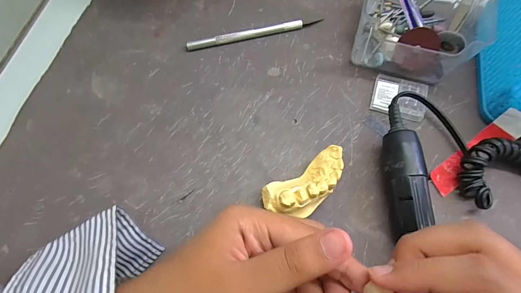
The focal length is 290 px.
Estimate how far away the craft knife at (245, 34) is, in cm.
28.4
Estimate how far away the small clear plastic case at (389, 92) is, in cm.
25.5
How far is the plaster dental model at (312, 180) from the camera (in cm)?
21.9
